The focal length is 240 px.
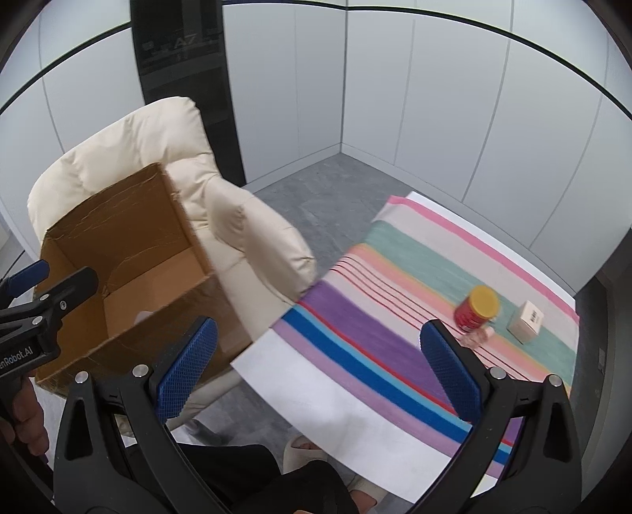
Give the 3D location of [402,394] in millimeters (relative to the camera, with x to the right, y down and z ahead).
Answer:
(114, 194, 267)

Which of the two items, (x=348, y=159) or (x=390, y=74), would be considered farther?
(x=348, y=159)

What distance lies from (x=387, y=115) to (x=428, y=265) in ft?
3.668

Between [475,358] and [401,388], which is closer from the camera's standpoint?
[475,358]

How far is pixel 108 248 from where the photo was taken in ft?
1.140

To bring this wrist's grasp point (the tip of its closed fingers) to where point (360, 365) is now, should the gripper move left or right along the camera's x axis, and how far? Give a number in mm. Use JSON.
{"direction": "right", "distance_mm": 58}

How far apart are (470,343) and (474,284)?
0.123m

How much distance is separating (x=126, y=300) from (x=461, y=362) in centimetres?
55.0

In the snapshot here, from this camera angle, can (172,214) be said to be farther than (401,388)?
Yes

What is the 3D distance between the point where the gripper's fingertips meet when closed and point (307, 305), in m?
0.233

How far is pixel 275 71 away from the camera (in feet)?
3.017

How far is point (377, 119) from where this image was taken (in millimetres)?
1243

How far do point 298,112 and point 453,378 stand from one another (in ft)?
4.457

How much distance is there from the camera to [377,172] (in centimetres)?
144.6

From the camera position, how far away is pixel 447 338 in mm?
85

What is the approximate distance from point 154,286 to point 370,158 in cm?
140.3

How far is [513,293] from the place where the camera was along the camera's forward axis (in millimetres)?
358

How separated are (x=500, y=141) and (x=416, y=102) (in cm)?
47.0

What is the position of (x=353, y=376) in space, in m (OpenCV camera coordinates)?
(0.049, 0.169, 0.289)

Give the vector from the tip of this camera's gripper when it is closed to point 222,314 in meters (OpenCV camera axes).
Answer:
(-0.098, 0.031, 0.103)

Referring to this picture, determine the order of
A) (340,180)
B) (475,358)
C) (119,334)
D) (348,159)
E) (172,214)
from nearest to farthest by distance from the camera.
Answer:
(475,358)
(119,334)
(172,214)
(340,180)
(348,159)

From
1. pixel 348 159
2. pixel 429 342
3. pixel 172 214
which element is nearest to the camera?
pixel 429 342

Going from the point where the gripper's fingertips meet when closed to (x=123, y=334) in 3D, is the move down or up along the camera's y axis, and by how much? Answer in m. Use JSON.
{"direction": "down", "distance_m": 0.036}

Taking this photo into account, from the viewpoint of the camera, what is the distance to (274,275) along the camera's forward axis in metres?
0.406

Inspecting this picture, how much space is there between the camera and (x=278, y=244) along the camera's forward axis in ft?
1.209

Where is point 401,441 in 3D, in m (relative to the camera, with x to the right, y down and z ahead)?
(0.109, 0.245, 0.224)

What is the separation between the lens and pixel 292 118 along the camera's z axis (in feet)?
3.854
